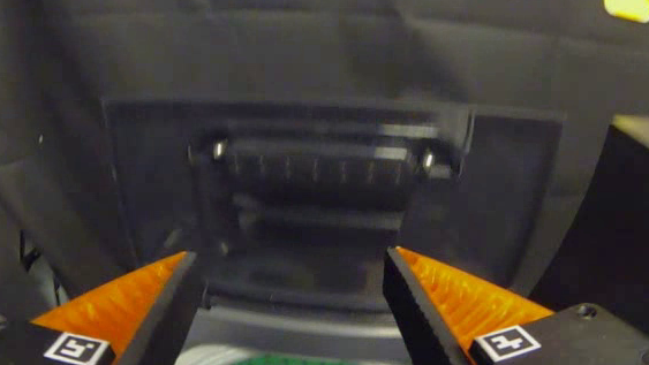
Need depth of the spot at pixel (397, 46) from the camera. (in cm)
61.6 cm.
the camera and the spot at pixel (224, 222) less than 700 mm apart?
Yes.
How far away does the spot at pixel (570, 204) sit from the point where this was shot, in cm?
78.9 cm.
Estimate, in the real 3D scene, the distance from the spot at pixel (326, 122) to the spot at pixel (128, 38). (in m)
0.556 m.
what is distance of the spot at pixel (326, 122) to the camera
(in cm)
28.3 cm.
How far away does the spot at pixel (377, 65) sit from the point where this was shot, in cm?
63.4 cm.
